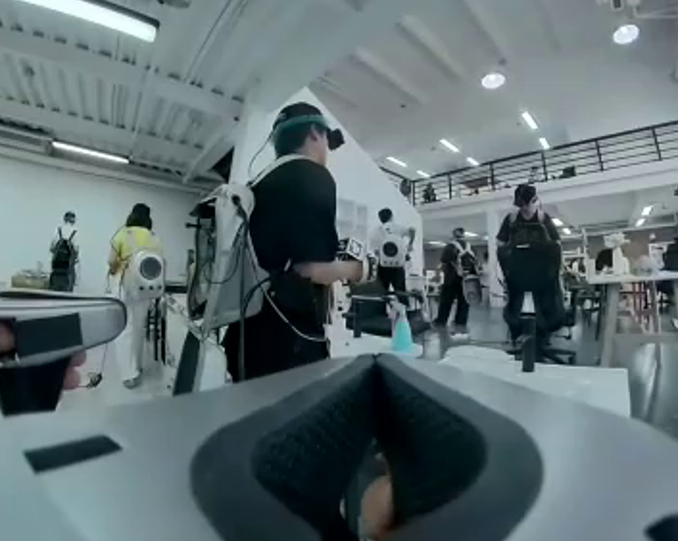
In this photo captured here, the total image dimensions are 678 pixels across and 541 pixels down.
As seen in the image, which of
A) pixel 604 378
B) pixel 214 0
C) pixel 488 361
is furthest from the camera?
pixel 214 0

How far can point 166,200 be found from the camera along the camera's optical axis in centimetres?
504.7

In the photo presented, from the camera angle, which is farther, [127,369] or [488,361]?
[127,369]

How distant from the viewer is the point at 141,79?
7.471ft

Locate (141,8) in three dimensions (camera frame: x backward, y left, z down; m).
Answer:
(-1.462, 1.608, -1.873)

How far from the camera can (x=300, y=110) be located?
95.1 cm

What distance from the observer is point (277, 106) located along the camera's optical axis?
2.548 meters

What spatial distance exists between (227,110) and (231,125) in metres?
0.226

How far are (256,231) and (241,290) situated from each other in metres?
0.165

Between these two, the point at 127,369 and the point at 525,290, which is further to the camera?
the point at 127,369

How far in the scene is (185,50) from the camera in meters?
2.020

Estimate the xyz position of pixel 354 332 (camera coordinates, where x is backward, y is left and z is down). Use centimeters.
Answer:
(-150.6, -7.6, 32.2)

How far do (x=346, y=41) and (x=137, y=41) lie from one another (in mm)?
1943

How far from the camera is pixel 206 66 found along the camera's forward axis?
2261 mm

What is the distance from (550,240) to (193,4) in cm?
320.9

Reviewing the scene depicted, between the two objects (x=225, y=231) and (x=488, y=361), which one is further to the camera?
(x=488, y=361)

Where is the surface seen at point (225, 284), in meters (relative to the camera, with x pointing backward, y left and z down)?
(-0.733, 0.287, 0.041)

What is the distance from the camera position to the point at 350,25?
150.3 cm

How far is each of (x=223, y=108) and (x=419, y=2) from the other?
2.394 meters

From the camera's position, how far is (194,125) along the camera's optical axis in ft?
11.340

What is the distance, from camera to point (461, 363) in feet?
3.235

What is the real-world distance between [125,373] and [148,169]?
3833 mm

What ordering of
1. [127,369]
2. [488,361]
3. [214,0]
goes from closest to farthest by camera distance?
[488,361], [214,0], [127,369]
